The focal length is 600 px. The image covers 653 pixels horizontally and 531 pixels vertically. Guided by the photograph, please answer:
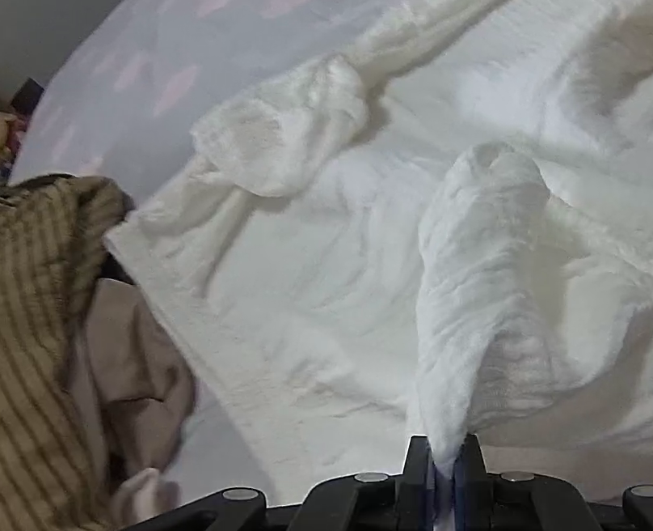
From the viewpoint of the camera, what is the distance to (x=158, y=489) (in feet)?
1.004

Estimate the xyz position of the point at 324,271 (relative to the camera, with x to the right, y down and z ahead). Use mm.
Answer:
(-1, 3, 317)

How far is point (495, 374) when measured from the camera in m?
0.125

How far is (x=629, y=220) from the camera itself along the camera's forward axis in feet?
0.690

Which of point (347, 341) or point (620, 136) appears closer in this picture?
point (620, 136)

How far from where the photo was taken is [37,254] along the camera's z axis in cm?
38.9

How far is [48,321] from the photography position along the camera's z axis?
1.145 ft

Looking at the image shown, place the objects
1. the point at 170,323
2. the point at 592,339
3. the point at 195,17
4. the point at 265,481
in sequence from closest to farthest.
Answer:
the point at 592,339 → the point at 265,481 → the point at 170,323 → the point at 195,17

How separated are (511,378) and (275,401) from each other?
0.185m

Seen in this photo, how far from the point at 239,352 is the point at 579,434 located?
0.223 m

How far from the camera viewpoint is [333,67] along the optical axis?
0.336m

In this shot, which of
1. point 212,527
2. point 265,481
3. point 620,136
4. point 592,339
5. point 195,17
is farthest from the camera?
point 195,17

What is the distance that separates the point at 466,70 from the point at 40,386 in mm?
295

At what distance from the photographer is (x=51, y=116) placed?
920 mm

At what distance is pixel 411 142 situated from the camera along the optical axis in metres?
0.323

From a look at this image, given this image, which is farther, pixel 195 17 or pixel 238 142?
pixel 195 17

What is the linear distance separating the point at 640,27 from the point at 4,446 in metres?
0.371

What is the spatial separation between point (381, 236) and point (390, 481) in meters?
0.199

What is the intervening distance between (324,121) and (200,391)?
0.165m

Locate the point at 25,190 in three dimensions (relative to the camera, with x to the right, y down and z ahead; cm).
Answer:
(-31.1, -7.9, 56.0)

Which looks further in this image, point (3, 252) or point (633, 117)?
point (3, 252)

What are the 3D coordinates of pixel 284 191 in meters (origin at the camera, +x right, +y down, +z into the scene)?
(-0.024, -0.042, 0.345)

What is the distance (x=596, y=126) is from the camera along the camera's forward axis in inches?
9.00
